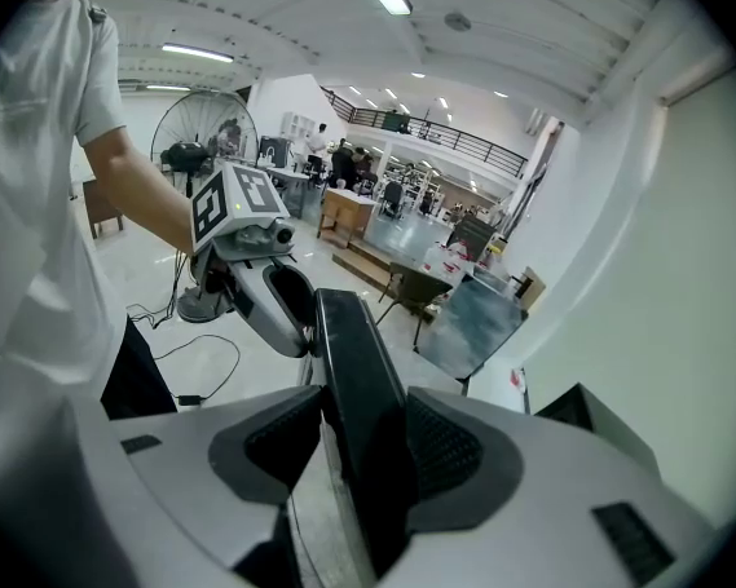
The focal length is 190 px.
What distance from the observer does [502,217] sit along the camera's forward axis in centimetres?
426.5

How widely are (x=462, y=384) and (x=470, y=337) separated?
479 mm

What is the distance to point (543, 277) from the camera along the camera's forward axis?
1122 mm

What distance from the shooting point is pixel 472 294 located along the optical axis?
1.234 metres

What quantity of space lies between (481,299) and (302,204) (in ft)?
10.081

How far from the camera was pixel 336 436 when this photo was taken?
0.094 meters

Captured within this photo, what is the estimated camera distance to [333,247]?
265.6 cm

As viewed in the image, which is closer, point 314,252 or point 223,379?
point 223,379

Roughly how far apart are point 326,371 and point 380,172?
7.260 m

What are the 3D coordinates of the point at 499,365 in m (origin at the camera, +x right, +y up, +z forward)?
(0.985, -0.532, 1.259)

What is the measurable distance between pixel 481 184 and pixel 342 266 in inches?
219.42

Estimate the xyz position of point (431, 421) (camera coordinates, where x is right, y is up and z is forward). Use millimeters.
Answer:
(32, -63, 85)

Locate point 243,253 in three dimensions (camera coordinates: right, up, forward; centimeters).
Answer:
(-11.8, 3.8, 16.4)

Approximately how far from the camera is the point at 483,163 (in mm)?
4747

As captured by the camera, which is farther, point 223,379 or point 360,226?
point 360,226

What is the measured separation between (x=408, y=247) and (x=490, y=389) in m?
2.504

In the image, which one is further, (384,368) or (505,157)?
(505,157)

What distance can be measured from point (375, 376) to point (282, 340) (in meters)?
0.085

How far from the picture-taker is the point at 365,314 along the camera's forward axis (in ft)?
0.478

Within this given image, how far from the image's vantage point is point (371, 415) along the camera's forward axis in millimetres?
100

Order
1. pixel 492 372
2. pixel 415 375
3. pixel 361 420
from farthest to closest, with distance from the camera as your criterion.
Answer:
pixel 415 375 → pixel 492 372 → pixel 361 420

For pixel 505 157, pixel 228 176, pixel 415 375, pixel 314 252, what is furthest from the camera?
pixel 505 157

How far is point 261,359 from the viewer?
1.174 metres
